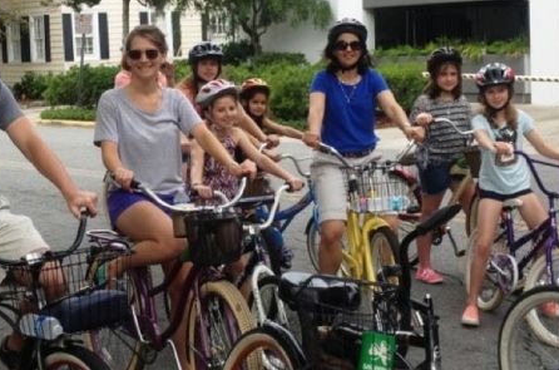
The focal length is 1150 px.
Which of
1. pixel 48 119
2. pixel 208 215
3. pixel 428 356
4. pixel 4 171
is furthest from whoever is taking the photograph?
pixel 48 119

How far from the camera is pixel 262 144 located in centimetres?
810

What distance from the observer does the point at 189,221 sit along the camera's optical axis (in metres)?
4.90

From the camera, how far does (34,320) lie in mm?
4291

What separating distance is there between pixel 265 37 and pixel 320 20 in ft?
9.95

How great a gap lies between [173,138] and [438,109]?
2811mm

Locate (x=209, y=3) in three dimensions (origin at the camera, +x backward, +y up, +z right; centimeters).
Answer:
(-3554, 561, -215)

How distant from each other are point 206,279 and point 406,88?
1972 cm

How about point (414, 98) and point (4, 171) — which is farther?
point (414, 98)

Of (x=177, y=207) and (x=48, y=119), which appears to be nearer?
(x=177, y=207)

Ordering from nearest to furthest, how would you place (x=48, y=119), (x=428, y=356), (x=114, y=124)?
(x=428, y=356) → (x=114, y=124) → (x=48, y=119)

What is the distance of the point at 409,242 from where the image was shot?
3.50 m

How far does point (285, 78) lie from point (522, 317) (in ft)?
68.9

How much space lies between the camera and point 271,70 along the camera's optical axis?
2858cm

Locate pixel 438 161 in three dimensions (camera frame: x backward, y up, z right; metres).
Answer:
(-8.36, 0.17, 1.15)

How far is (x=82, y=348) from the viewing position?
421 centimetres

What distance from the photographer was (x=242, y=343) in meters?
4.34

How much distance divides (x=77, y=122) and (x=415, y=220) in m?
22.3

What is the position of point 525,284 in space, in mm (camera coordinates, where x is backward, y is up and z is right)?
(-7336, -631, 1570)

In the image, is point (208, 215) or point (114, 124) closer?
point (208, 215)

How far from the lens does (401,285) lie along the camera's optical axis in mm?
3608

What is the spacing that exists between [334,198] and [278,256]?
138cm

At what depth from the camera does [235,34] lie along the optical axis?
37071 mm
